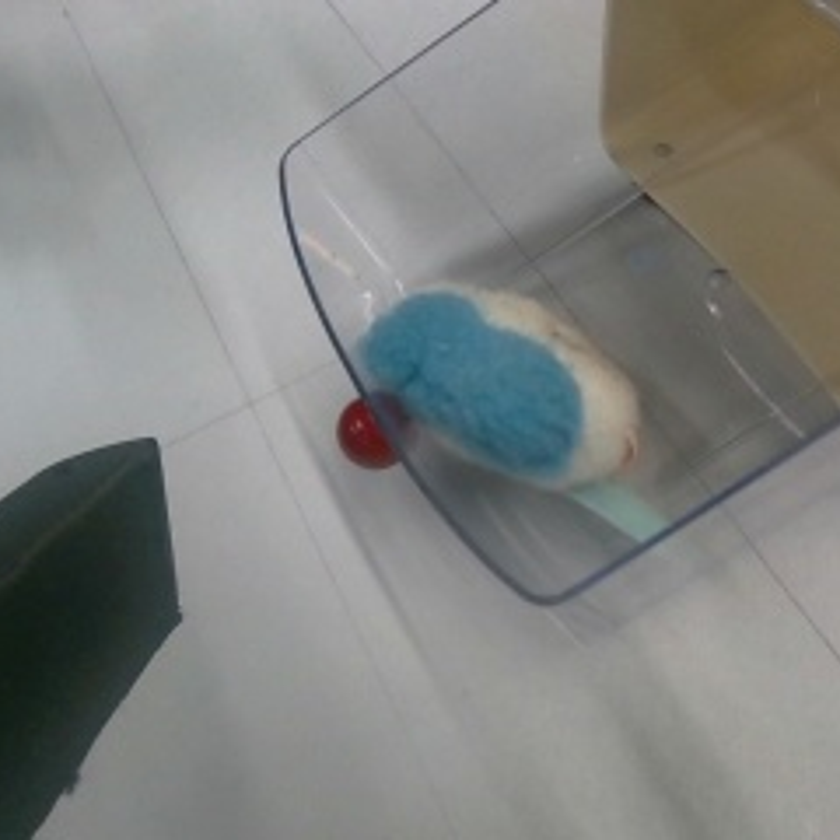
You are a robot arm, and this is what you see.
1. Compute the depth of the small plush toy at column 495, row 372 in camera coordinates.
Looking through the camera, the small plush toy at column 495, row 372 is about 6.0 in away.
2. What would a ruler say the small plush toy at column 495, row 372 is, lengthwise?
Physically, the small plush toy at column 495, row 372 is about 2.3 in in length.
